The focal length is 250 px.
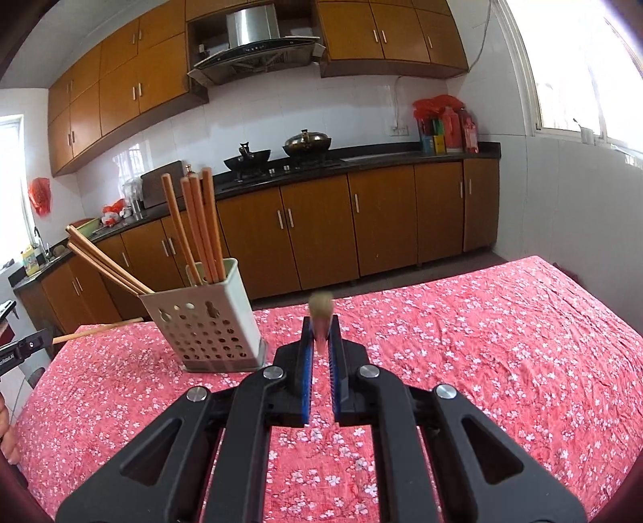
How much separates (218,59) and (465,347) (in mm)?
1725

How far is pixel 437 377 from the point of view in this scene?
24.6 centimetres

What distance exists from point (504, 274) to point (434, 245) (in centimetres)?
122.5

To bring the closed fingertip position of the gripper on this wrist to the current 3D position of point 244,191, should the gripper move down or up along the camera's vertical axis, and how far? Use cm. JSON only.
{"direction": "up", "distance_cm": 41.8}

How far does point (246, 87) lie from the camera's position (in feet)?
4.84

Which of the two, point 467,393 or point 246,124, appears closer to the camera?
point 467,393

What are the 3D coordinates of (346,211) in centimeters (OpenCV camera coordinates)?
(14.1, -28.5, 138.6)

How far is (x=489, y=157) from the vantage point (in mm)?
1321

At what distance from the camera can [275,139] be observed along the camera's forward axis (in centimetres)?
167.0

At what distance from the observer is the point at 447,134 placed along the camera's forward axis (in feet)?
4.79

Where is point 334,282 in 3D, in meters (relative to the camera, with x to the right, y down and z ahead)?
(0.082, 0.132, 1.573)

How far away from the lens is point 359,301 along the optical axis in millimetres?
415

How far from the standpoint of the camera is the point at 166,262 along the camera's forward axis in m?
1.36

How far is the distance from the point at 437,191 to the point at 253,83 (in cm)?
153.2

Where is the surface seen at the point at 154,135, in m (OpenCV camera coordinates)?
(-1.365, -1.031, 1.497)

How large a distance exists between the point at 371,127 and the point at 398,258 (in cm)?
104.2

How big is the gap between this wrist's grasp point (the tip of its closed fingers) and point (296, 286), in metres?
1.44

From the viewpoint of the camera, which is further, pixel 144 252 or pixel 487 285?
pixel 144 252

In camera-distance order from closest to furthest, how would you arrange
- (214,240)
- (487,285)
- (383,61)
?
1. (214,240)
2. (487,285)
3. (383,61)

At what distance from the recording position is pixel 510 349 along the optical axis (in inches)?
9.58

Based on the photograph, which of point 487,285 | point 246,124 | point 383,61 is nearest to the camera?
point 487,285

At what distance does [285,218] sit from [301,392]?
4.393 ft

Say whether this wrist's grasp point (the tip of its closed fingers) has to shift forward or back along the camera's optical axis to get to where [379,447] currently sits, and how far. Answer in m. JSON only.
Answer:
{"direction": "back", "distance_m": 0.085}

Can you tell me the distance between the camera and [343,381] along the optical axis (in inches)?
2.68

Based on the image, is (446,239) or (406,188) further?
(446,239)

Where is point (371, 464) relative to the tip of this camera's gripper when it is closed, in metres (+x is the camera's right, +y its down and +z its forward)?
(0.045, 0.150, 0.038)

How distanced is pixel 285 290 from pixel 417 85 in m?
1.95
